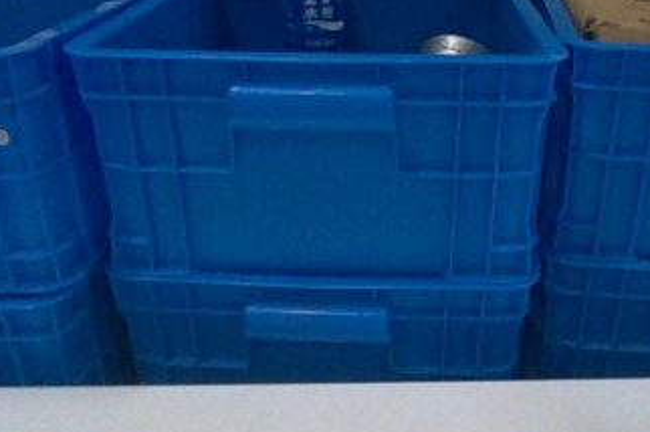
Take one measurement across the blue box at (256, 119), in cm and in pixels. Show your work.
Real span ≈ 28.8 cm
Opposite edges: (95, 119), (544, 119)
Span in pixels = 544 − 95 = 449 px
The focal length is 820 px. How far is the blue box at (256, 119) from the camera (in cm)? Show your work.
Depth = focal length × real span / span in pixels = 820 × 28.8 / 449 = 52.6 cm
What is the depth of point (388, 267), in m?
0.58
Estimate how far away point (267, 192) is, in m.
0.55
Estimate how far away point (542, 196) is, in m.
0.62
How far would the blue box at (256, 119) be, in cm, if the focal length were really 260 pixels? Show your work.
Depth = focal length × real span / span in pixels = 260 × 28.8 / 449 = 16.7 cm
